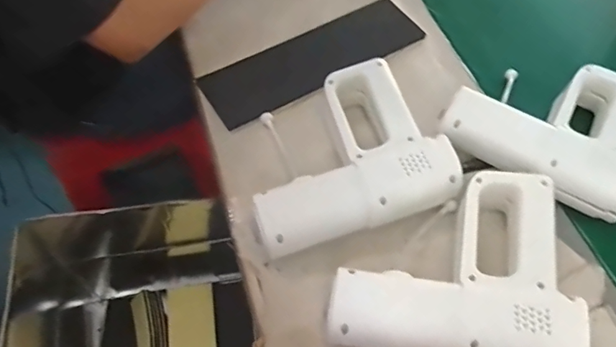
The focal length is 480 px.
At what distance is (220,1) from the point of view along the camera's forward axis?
0.675 meters

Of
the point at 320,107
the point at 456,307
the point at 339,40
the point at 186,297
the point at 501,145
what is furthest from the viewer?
the point at 186,297

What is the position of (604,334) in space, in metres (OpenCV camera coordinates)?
(0.274, 0.148, 0.435)

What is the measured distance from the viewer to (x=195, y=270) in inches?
48.27

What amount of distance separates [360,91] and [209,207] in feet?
1.622

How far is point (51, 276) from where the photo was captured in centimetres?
107.6

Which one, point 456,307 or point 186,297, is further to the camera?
point 186,297

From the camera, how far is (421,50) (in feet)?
2.151

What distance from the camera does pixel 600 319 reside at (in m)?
0.443

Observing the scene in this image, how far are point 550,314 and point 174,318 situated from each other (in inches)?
38.99

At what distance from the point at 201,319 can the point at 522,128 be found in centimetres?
93.8

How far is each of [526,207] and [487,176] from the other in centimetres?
4.6

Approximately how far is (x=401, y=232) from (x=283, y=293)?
133 millimetres

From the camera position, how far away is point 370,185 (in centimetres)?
46.7

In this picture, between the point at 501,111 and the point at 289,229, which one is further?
the point at 501,111

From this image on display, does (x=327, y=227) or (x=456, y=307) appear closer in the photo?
(x=456, y=307)

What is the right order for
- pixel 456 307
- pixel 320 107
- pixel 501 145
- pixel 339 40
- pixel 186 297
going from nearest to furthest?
1. pixel 456 307
2. pixel 501 145
3. pixel 320 107
4. pixel 339 40
5. pixel 186 297

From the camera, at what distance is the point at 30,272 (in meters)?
0.978

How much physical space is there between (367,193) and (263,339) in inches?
6.58

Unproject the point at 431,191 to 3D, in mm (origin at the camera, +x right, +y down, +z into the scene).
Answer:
(122, 18, 475)

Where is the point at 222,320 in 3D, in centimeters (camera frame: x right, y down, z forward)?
(-21.0, 36.3, 118.8)

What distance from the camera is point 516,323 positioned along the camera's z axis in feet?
1.258

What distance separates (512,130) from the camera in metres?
0.509
